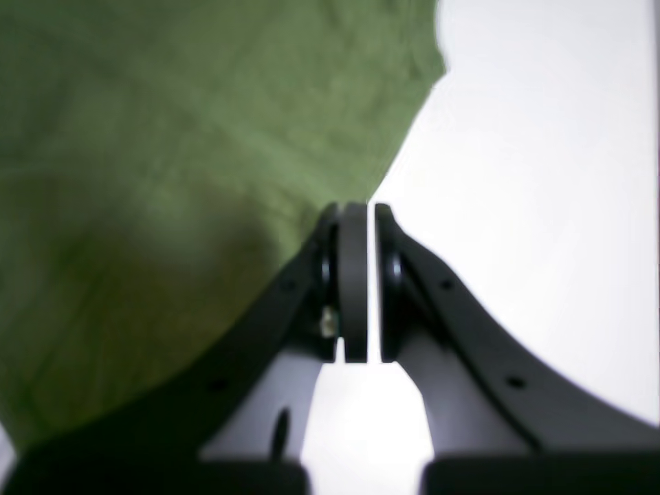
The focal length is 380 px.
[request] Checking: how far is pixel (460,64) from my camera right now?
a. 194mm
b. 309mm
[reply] b
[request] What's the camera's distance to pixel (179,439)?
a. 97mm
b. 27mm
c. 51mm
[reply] c
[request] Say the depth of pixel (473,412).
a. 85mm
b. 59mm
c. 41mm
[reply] b
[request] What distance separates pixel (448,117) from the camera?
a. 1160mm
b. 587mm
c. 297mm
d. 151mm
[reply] c
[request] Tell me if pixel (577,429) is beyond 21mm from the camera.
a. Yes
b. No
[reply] a
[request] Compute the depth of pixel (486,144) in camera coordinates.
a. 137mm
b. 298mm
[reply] b
